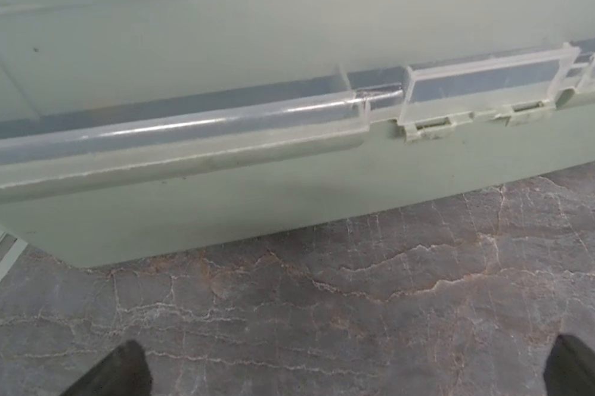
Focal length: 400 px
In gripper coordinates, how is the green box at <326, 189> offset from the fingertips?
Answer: 0.9 centimetres left, 2.1 centimetres down and 10.4 centimetres forward
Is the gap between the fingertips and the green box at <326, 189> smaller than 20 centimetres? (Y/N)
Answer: Y
